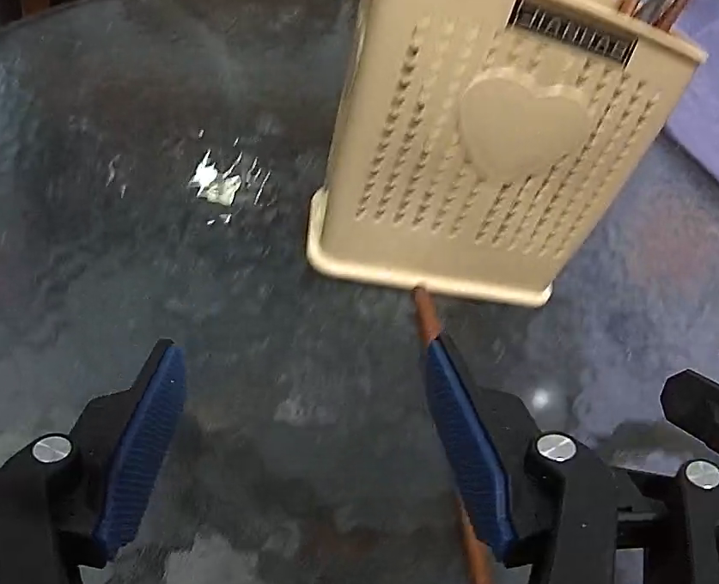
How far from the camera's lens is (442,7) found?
0.15 meters

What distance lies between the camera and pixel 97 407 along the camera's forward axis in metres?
0.09

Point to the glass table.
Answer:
[9, 234]

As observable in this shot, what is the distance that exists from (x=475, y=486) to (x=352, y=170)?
0.495ft

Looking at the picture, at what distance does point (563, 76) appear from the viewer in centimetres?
17.4

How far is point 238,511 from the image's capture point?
17.2 centimetres

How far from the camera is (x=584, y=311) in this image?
288mm

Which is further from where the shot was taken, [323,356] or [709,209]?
[709,209]

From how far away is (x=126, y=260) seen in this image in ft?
0.75

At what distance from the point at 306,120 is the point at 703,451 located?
32.8 centimetres

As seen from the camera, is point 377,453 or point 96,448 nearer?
point 96,448

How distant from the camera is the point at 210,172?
28.4 cm

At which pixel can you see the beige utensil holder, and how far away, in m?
(490, 131), 0.192 m

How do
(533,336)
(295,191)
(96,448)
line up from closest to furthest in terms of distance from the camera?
(96,448) < (533,336) < (295,191)

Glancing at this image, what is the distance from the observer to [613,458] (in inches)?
8.80

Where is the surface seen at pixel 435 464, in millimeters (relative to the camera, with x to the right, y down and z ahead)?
(31, 70, 204)

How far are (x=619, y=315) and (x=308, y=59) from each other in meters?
0.32

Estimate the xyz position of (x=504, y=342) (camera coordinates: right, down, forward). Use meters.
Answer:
(0.072, 0.026, 0.256)

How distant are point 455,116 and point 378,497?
14.6cm
